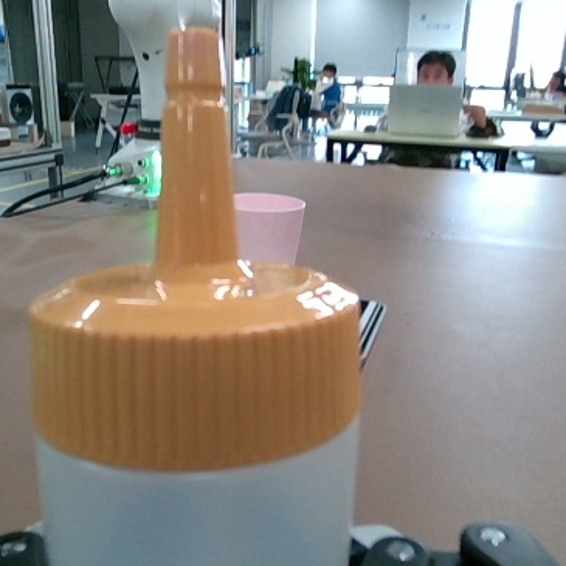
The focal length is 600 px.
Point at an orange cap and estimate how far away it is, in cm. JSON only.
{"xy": [197, 360], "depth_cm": 7.6}
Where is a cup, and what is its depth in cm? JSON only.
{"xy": [267, 217], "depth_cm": 48.8}
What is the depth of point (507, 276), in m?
0.737
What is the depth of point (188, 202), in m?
0.094
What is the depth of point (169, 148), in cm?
9.6
